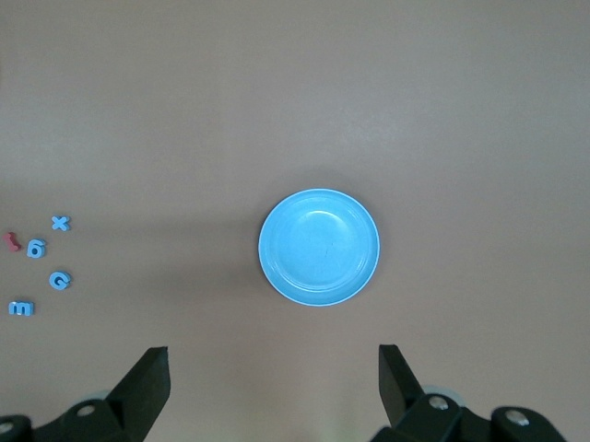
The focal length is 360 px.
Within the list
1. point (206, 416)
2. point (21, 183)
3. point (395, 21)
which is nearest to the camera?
point (395, 21)

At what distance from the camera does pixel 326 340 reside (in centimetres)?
63.3

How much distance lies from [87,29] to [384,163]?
520mm

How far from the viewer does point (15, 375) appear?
649 mm

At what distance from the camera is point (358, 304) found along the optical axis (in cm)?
62.3

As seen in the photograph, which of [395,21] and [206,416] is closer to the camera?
[395,21]

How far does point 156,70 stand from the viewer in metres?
0.566

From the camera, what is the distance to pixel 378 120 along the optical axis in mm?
576

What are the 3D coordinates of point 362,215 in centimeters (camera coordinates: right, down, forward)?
(10.7, -1.1, 58.3)

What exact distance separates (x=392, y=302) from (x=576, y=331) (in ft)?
1.098

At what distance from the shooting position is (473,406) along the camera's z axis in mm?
650

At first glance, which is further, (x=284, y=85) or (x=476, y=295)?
(x=476, y=295)

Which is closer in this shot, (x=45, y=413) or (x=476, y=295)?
(x=476, y=295)

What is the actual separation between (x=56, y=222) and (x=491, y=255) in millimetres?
743

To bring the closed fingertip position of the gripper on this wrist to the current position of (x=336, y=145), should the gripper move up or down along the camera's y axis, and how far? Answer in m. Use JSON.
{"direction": "up", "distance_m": 0.186}

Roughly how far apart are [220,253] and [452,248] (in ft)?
1.296

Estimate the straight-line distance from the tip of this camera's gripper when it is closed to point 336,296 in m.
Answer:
0.450

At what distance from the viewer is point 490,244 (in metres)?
0.604

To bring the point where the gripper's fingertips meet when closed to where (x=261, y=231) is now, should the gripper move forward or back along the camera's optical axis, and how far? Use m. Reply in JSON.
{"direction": "forward", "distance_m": 0.415}

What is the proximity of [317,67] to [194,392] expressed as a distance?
60.6 centimetres

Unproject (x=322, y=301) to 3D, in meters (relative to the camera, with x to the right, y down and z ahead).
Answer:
(0.042, 0.133, 0.601)

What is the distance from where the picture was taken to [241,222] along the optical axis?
0.602m

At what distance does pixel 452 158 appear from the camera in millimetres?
583

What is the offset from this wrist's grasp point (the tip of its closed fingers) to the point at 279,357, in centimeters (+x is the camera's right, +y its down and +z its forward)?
(-2.0, 18.3, 47.5)

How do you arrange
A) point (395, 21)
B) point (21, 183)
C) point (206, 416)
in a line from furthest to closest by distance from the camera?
1. point (206, 416)
2. point (21, 183)
3. point (395, 21)

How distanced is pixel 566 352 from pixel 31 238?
0.962 metres

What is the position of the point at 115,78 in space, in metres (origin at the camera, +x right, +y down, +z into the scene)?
(-0.291, -0.231, 0.568)
